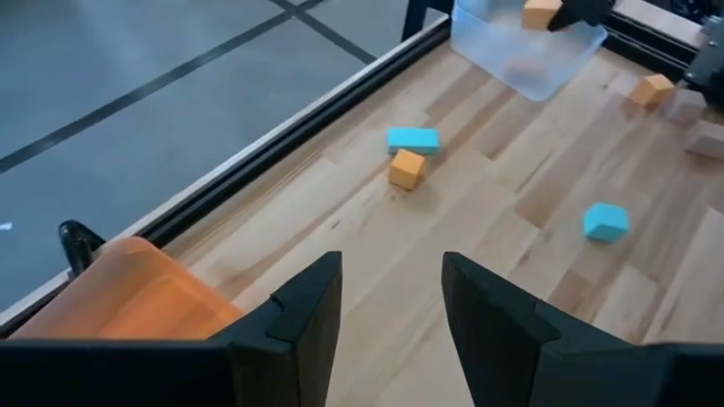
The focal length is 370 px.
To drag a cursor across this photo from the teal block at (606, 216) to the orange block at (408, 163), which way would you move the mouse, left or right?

left

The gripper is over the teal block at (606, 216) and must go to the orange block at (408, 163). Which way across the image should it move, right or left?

left

